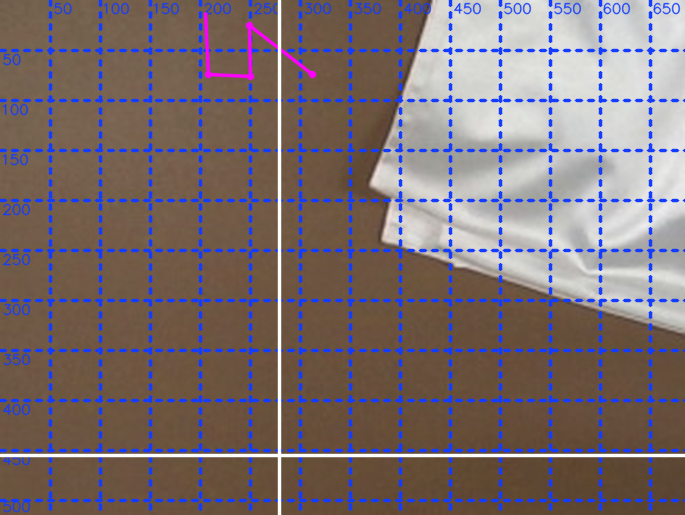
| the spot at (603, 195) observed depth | 555 millimeters. |
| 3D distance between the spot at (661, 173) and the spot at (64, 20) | 364 millimeters. |
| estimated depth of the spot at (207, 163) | 571 millimeters. |
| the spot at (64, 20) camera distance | 569 millimeters. |
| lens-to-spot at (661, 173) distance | 555 millimeters. |
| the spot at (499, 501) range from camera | 578 millimeters. |
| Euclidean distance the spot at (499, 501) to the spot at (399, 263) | 162 millimeters. |
